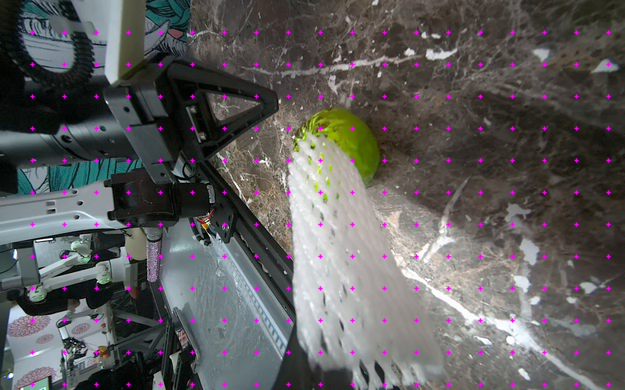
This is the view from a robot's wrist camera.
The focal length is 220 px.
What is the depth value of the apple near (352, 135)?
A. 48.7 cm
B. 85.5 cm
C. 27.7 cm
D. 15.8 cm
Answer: D
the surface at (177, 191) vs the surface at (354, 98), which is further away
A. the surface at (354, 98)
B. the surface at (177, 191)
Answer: B
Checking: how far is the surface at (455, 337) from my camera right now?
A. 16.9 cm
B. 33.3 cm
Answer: A
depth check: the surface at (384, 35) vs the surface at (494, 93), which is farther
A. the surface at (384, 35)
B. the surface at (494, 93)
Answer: A
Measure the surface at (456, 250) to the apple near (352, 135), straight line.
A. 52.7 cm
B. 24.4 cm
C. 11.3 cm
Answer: C
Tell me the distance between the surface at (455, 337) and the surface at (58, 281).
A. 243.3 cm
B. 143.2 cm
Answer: B
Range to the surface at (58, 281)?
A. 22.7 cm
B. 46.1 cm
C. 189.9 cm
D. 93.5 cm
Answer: D
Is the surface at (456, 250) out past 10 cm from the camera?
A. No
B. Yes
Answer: B
